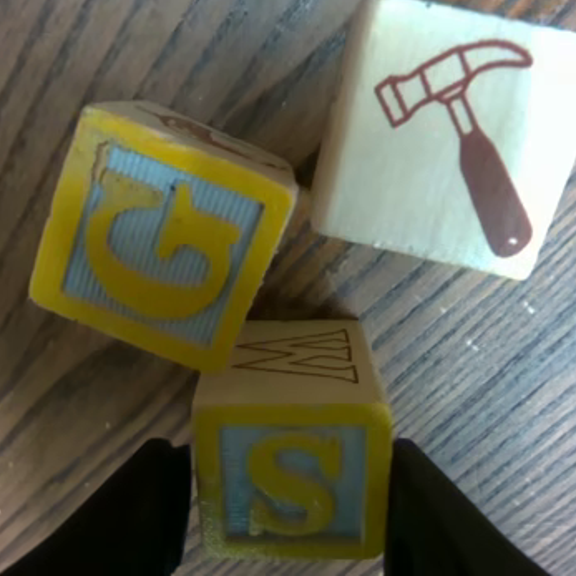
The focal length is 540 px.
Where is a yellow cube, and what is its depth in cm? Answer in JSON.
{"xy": [175, 200], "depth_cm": 7.0}
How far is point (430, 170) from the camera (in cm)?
6.7
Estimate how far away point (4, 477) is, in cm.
12.4
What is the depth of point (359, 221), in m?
0.071
